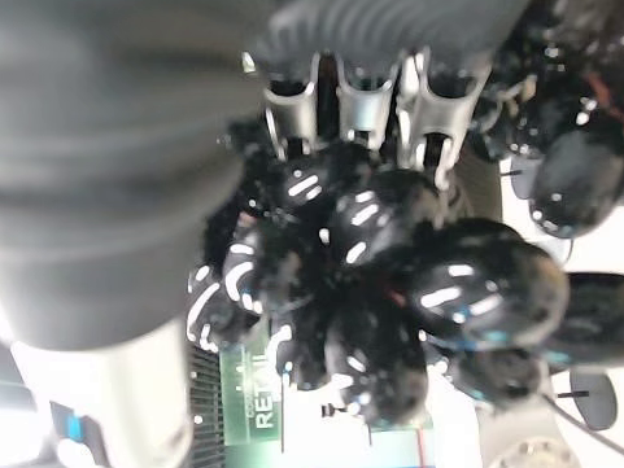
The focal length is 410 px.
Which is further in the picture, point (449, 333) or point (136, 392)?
point (136, 392)

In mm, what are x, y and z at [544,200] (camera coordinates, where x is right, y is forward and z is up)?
(51, 93, 7)

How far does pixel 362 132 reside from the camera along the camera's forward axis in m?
0.133

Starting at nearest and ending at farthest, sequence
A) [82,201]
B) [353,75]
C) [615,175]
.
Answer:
[82,201], [615,175], [353,75]

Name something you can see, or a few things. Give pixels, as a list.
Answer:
- black grapes [424, 258]

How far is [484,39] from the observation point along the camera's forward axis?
57 mm

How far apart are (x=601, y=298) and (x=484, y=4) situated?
0.064 meters

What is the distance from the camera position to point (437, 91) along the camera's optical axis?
0.107m

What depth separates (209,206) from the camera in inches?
2.19

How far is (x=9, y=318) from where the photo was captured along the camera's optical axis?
5.2 cm

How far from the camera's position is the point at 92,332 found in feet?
0.180

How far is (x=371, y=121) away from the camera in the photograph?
128mm

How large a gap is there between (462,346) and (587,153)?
0.050m

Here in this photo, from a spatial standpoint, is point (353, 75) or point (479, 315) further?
point (353, 75)

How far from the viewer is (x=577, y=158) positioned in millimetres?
86

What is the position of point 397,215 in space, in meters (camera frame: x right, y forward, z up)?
(0.018, 0.085, 0.003)
